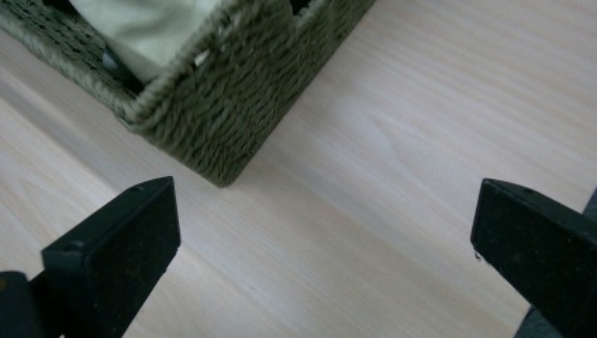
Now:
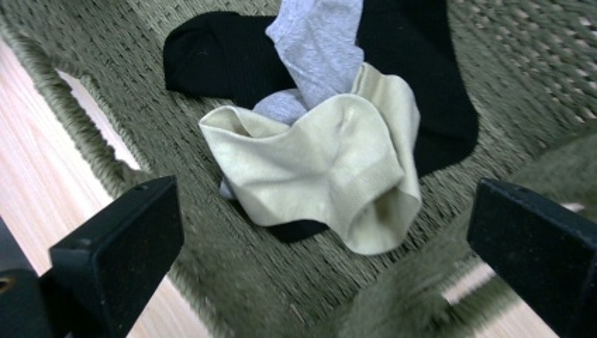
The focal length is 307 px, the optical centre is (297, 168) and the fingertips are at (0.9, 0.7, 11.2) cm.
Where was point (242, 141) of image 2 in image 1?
out of view
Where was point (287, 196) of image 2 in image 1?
[167, 47]
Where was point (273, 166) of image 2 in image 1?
[140, 8]
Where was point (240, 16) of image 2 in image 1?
out of view
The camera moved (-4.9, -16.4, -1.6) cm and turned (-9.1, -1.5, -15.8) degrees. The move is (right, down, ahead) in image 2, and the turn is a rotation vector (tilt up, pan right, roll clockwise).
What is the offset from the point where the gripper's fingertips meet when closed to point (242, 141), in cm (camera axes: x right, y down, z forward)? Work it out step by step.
Match in image 1: out of view, so can't triangulate
Depth ≈ 19.1 cm
Right of the camera = (x - centre x) · depth / focal length = (242 - 297) · 19.1 / 307 = -3.4 cm
Down from the camera = (y - centre y) · depth / focal length = (141 - 168) · 19.1 / 307 = -1.7 cm
From the fingertips = (right, down, depth) - fingertips = (-3.4, -1.7, 19.1) - (0.9, 0.7, 11.2) = (-4.3, -2.4, 7.9) cm
Is that point where the fingertips would close? no
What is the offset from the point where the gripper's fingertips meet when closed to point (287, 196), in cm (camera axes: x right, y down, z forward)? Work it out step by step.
Match in image 1: (167, 47)
Lens distortion: small
Corrected for the turn = (167, 47) rotated by (9.1, 1.5, 15.8) degrees = (213, -45)
Disparity in y = -45 - 196 = -241 px
Pixels from centre = -45 - 168 = -213 px
Depth = (focal length · move down - pixels from centre · move ahead) / disparity = (307 · (-16.4) - (-213) · (-1.6)) / (-241) = (-5034.8 - 340.8) / (-241) = -5375.6 / (-241) = 22.3 cm
Right of the camera = (x - centre x) · depth / focal length = (287 - 297) · 22.3 / 307 = -0.7 cm
Down from the camera = (y - centre y) · depth / focal length = (196 - 168) · 22.3 / 307 = 2.0 cm
From the fingertips = (right, down, depth) - fingertips = (-0.7, 2.0, 22.3) - (0.9, 0.7, 11.2) = (-1.6, 1.3, 11.1) cm
Is that point where the fingertips would close? no
